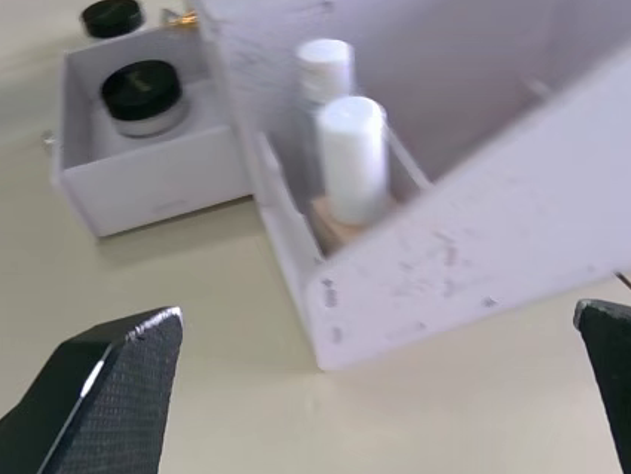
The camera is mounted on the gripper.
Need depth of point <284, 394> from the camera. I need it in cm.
25.4 cm

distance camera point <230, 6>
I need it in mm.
267 mm

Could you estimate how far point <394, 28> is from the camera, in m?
0.272 m

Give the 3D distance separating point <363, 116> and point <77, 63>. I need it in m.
0.271 m

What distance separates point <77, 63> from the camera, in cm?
39.3 cm

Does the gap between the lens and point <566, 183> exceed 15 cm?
yes

